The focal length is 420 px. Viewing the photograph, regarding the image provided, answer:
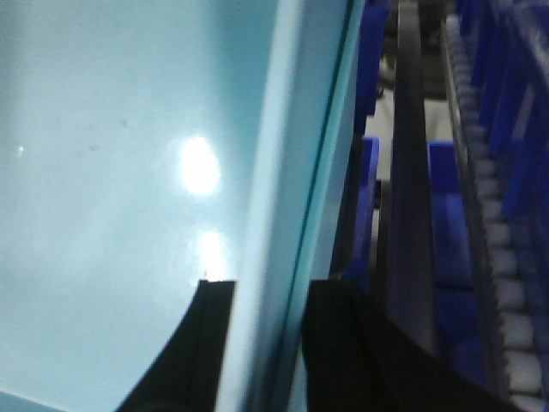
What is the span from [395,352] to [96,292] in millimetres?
171

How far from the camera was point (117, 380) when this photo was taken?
19.9 centimetres

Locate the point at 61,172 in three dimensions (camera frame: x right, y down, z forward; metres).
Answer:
(-0.108, -0.010, 0.216)

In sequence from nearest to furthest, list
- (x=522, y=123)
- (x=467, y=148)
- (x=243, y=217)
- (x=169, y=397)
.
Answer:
1. (x=169, y=397)
2. (x=243, y=217)
3. (x=522, y=123)
4. (x=467, y=148)

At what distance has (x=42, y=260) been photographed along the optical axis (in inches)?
8.42

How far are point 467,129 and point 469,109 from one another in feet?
0.131

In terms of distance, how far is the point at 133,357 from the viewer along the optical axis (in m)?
0.202

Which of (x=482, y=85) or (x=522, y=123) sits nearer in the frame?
(x=522, y=123)

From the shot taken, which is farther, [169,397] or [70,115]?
[70,115]

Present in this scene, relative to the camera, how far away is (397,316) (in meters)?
0.342

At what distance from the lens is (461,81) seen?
640mm

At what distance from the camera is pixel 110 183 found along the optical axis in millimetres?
211

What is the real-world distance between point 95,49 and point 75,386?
0.528 feet

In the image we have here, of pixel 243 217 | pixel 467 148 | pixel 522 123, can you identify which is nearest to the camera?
pixel 243 217

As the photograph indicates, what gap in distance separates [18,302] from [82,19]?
142 mm

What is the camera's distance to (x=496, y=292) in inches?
15.27

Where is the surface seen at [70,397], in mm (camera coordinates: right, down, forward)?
(-95, 96, 200)

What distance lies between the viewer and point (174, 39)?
0.675ft

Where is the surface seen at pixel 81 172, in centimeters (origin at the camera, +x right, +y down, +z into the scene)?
(-9.7, -1.0, 21.5)

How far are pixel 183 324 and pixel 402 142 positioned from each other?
0.448 m

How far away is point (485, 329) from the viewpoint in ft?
1.211

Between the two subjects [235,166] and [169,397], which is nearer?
[169,397]
